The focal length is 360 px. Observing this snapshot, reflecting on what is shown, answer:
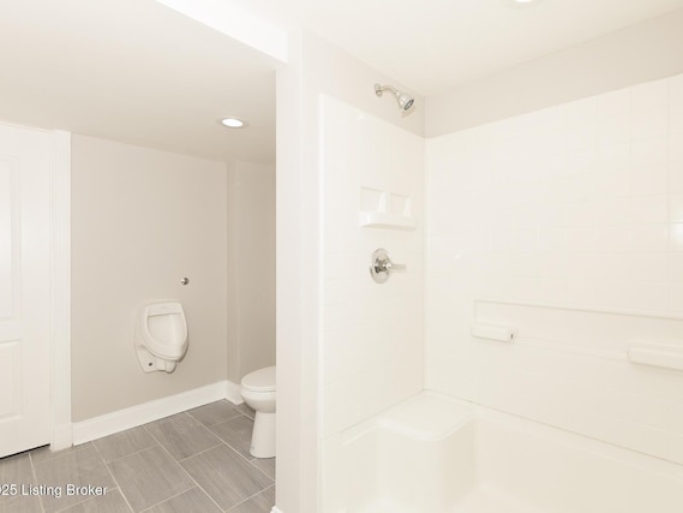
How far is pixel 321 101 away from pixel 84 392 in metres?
2.59

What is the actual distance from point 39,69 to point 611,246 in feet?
8.77

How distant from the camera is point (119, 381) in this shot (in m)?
2.78

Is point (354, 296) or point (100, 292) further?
point (100, 292)

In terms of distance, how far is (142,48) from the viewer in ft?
4.99

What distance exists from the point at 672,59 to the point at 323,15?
139 cm

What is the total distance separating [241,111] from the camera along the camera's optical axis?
2173mm

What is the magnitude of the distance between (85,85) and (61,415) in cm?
211

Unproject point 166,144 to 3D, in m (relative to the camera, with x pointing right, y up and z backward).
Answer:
(-1.33, 0.85, -2.82)

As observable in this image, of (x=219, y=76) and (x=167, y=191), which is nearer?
(x=219, y=76)

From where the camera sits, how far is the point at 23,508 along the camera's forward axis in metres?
1.93

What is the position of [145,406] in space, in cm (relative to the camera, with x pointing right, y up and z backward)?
(-151, -117, -288)

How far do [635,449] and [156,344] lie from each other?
2952 millimetres

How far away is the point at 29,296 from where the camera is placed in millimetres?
2461

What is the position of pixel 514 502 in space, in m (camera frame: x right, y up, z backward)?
(0.83, -1.18, -1.69)

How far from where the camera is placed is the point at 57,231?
8.31 feet

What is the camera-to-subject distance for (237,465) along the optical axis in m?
2.24

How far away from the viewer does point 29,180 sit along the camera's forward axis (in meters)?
2.46

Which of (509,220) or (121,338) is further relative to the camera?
(121,338)

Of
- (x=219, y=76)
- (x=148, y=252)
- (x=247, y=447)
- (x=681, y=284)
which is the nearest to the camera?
(x=681, y=284)

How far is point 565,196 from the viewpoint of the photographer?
163cm

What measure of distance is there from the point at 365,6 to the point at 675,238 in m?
1.51

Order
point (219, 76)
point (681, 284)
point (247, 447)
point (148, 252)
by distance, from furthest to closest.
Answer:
point (148, 252) → point (247, 447) → point (219, 76) → point (681, 284)
